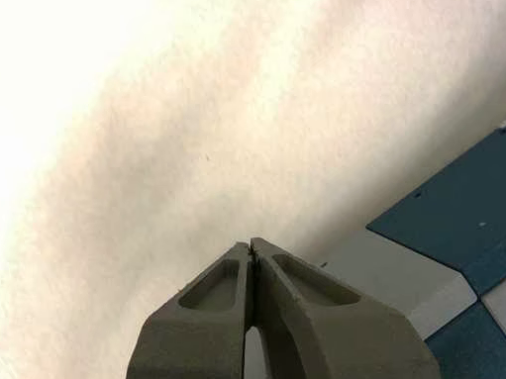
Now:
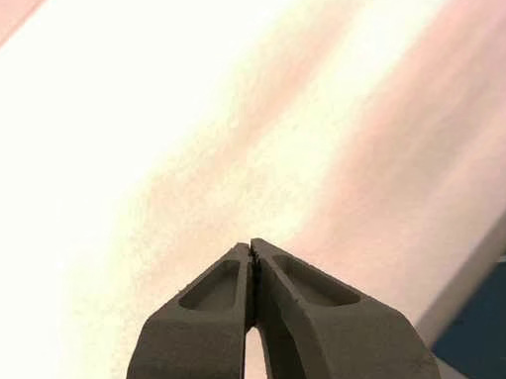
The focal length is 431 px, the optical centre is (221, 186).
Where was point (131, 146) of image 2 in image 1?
out of view
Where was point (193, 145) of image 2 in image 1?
[50, 205]
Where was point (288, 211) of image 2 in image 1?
hidden
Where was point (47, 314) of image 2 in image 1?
out of view
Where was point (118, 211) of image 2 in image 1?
out of view
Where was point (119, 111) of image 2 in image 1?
out of view
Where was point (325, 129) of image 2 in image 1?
[257, 149]
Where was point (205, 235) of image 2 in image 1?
[93, 338]
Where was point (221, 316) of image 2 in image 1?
on the gripper
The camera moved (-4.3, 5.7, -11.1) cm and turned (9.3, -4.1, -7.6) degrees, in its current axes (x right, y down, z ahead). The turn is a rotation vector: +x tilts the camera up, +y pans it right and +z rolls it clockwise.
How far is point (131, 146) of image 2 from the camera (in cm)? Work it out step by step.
In image 1: out of view, so can't triangulate
Estimated depth ≈ 29.6 cm
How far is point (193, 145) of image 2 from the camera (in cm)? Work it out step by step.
In image 1: (50, 205)
Lens distortion: small
With the camera's turn undone = (50, 205) rotated by (-9.3, 4.1, 7.6) degrees = (77, 254)
Shift in x = 77 − 193 = -116 px
Pixels from centre = 77 − 221 = -144 px
Depth = (focal length × move right − pixels from centre × move ahead) / shift = (431 × (-4.3) − (-144) × (-11.1)) / (-116) = (-1853.3 − 1598.4) / (-116) = -3451.7 / (-116) = 29.8 cm
